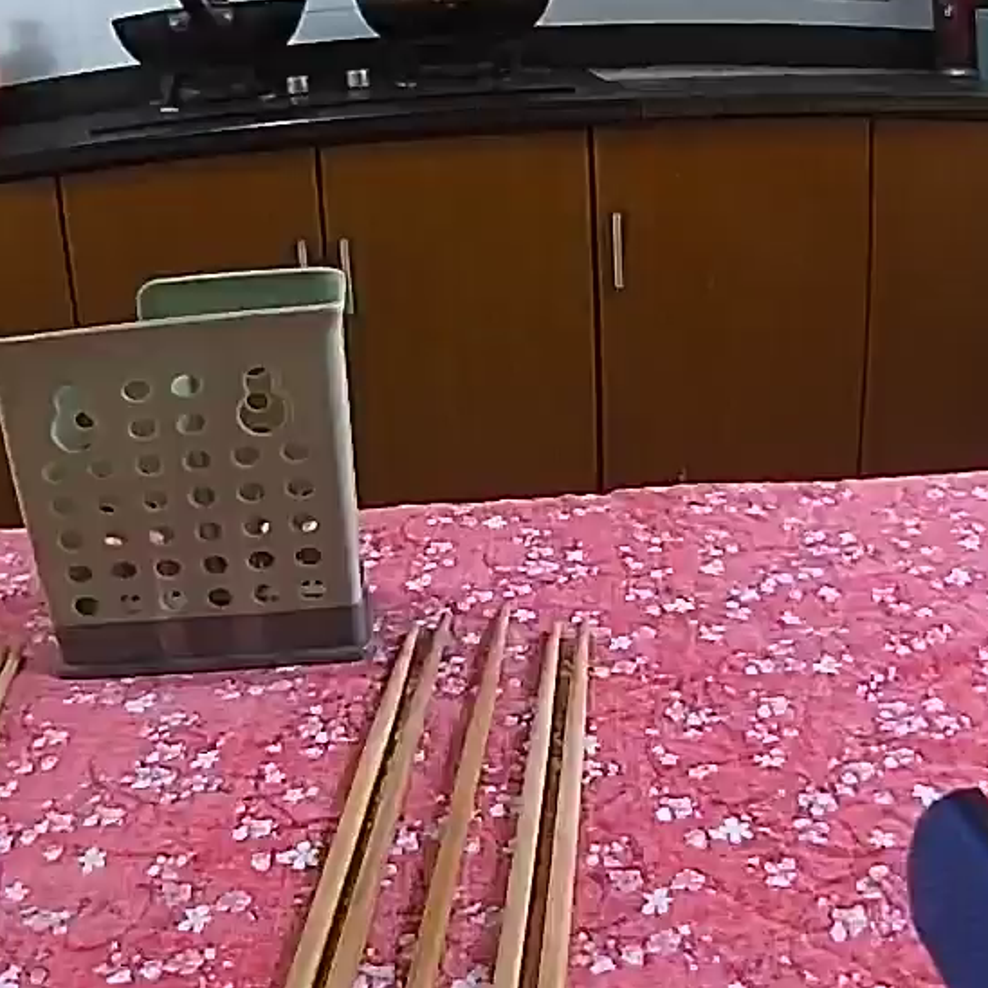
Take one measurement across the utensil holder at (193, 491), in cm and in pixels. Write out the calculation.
Actual size ≈ 13.1 cm
Edge pixels: (15, 487), (354, 464)
Size in the image = √((354 - 15)² + (487 - 464)²) = 340 px
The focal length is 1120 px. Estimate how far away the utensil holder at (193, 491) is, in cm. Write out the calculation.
Depth = focal length · actual size / size in the image = 1120 · 13.1 / 340 = 43.2 cm
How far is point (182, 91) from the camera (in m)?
1.717
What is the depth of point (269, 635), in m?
0.437
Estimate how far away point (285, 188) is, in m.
1.520
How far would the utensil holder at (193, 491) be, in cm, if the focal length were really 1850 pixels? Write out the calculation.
Depth = focal length · actual size / size in the image = 1850 · 13.1 / 340 = 71.3 cm
